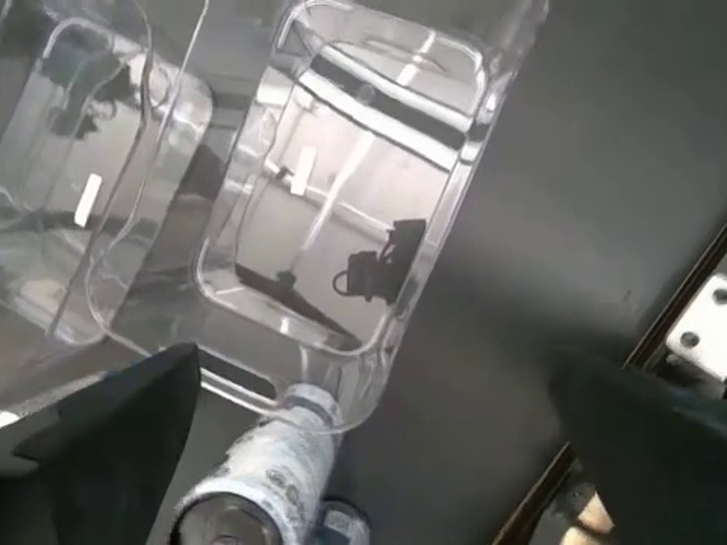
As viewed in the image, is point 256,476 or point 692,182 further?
point 692,182

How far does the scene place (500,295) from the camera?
1.118 feet

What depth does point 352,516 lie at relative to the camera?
35.1 centimetres

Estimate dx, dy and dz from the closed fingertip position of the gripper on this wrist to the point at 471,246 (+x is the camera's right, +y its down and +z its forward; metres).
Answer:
(0.070, -0.037, 0.231)

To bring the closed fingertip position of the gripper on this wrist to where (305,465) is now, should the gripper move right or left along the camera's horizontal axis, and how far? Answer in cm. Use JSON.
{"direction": "left", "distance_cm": 3.3}

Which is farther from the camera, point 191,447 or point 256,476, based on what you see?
point 191,447

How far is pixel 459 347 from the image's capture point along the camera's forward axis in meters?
0.345

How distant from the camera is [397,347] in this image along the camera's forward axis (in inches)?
13.75

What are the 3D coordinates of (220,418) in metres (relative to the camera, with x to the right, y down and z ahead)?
(-0.109, 0.111, 0.365)

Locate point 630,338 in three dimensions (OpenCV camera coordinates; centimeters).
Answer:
(17.5, 4.4, 33.4)

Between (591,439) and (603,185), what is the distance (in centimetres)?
27.5

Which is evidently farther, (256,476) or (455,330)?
(455,330)

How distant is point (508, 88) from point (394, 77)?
0.076 meters

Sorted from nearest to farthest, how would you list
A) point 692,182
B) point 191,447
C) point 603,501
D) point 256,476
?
point 603,501 → point 256,476 → point 692,182 → point 191,447

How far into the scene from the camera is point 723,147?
322 millimetres

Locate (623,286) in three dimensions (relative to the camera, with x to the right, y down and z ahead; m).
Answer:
(0.170, 0.010, 0.333)

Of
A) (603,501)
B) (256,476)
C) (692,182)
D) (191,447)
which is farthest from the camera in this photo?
(191,447)

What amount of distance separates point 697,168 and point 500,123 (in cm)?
12.5

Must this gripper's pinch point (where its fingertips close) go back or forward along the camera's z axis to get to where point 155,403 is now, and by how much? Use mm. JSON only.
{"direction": "back", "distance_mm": 28}

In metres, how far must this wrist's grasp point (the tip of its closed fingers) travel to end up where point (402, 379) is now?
0.249

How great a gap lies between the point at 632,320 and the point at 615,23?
0.629 ft

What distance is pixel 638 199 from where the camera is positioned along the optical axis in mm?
329

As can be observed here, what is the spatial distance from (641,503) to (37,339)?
1.401 ft

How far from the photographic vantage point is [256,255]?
0.355 meters

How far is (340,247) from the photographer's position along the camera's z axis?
1.145ft

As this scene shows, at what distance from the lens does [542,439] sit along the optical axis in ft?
1.125

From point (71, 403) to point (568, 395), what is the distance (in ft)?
0.303
